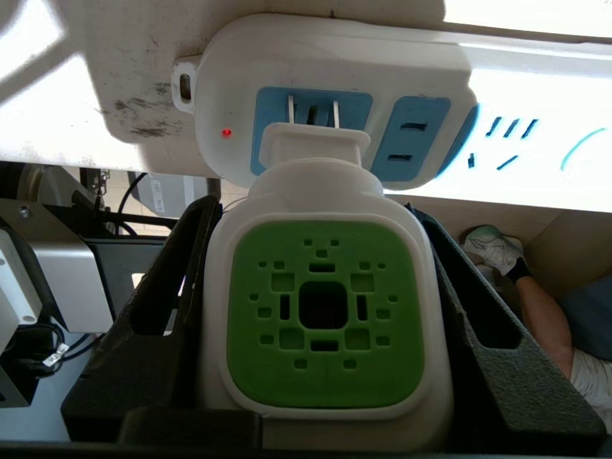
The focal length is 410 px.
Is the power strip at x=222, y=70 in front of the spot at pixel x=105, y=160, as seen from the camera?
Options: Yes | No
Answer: Yes
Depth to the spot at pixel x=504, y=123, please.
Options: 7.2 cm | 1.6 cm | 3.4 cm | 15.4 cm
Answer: 15.4 cm
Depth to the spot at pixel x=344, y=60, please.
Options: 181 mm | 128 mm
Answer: 128 mm
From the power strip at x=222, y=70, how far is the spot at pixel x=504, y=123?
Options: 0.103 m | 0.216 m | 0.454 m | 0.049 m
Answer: 0.103 m
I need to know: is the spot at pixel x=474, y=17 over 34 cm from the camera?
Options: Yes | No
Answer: No
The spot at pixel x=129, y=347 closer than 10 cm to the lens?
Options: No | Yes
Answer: Yes
